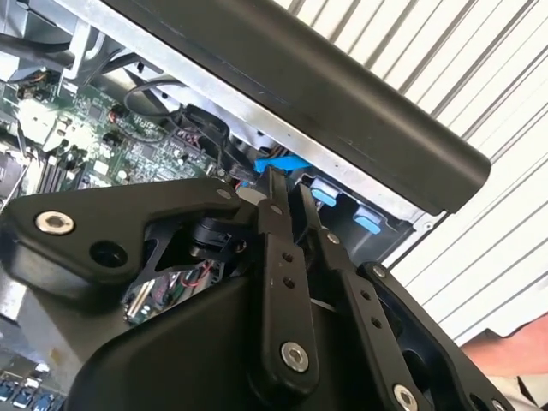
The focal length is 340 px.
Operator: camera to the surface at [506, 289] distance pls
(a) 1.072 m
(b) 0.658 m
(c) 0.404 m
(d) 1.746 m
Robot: (c)
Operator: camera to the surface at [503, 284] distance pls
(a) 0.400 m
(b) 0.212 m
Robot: (a)
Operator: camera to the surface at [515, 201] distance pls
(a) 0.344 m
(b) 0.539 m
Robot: (a)
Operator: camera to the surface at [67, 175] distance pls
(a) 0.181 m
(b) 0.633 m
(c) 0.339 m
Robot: (c)
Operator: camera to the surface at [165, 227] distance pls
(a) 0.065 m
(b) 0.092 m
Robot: (b)
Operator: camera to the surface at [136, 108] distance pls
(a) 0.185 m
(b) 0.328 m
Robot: (b)
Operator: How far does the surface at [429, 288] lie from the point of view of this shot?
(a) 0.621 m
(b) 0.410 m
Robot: (b)
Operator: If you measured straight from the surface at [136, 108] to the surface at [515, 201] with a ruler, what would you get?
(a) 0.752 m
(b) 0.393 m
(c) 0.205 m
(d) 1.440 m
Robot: (b)
